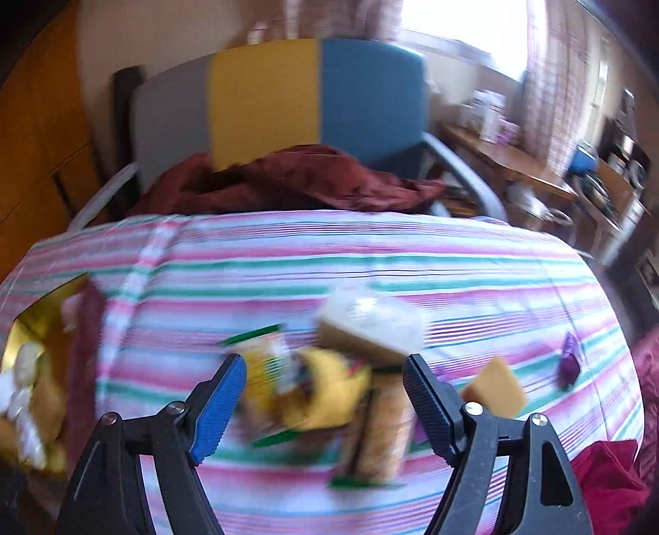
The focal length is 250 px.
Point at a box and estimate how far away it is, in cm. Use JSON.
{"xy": [371, 325], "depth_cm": 20.6}
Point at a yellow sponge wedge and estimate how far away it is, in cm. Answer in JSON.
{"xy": [494, 389], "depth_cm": 17.6}
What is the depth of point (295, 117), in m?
0.689
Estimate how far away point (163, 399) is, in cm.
19.4
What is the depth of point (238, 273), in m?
0.304
